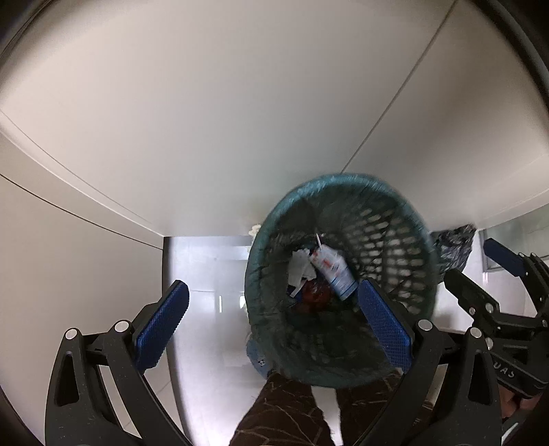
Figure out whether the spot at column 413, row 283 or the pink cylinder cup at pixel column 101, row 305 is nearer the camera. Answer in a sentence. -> No pink cylinder cup in view, so I can't say.
